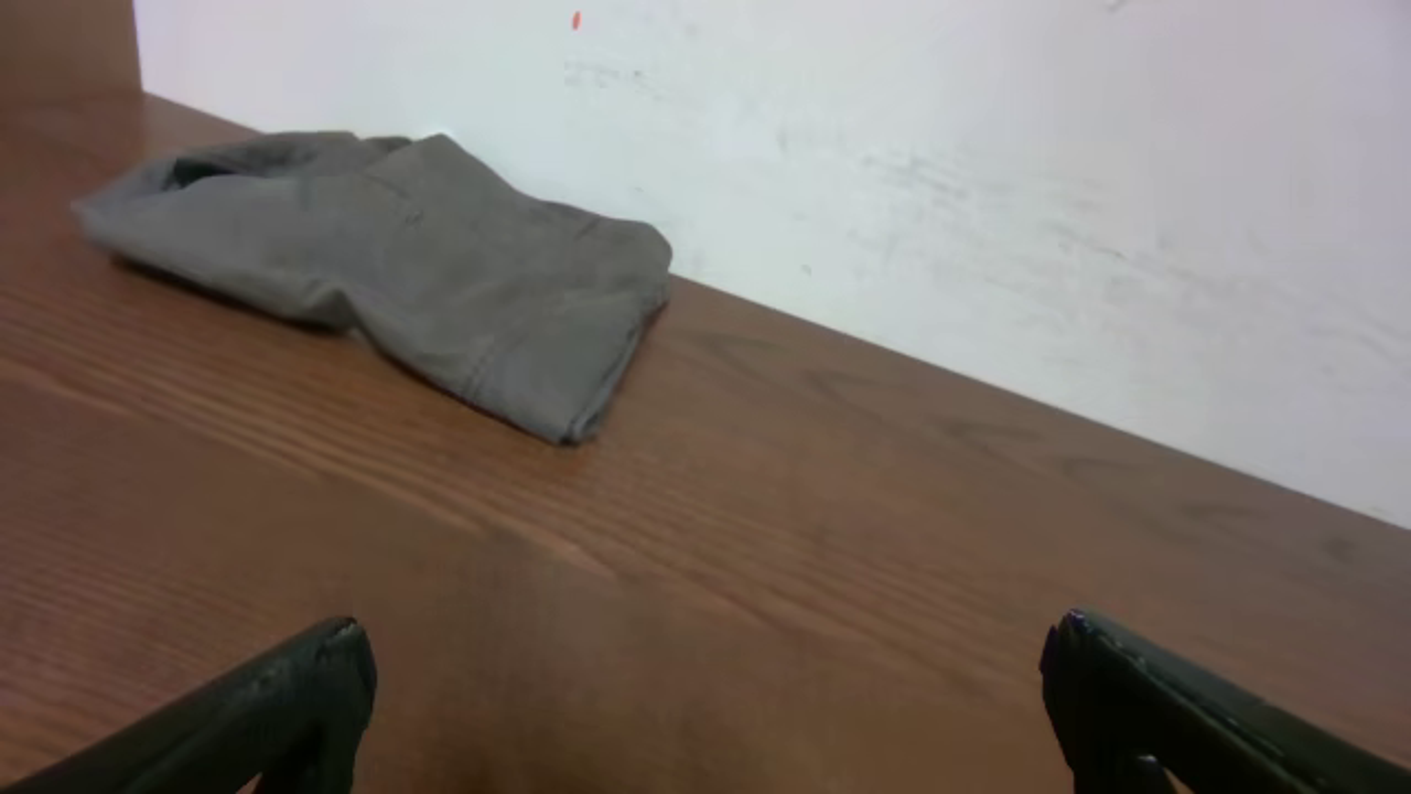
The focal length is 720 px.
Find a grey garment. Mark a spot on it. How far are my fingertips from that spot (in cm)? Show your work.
Where the fingertips would meet: at (703, 652), depth ≈ 9.5 cm
Grey garment: at (369, 234), depth ≈ 42.7 cm
Ahead = object depth - fingertip depth = 42.7 - 9.5 = 33.2 cm
Right of the fingertips ≈ -20.3 cm
Down from the fingertips ≈ -13.2 cm
Distance = √(ahead² + right² + down²) = √(33.2² + (-20.3)² + (-13.2)²) = 41.1 cm
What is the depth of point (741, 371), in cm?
51.0
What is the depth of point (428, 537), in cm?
30.6
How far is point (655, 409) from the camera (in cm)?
43.8
